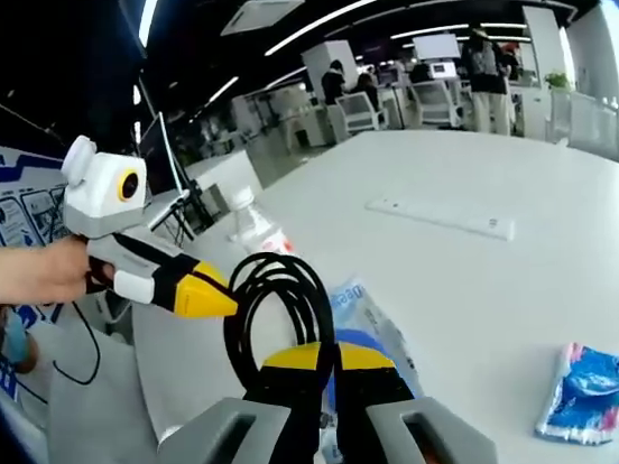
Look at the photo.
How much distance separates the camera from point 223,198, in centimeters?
199.0
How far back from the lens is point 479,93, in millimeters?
1628
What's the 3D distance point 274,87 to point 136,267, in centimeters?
541.9
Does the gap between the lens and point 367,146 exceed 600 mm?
yes
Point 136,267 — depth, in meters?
0.139
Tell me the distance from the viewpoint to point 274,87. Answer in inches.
176.1
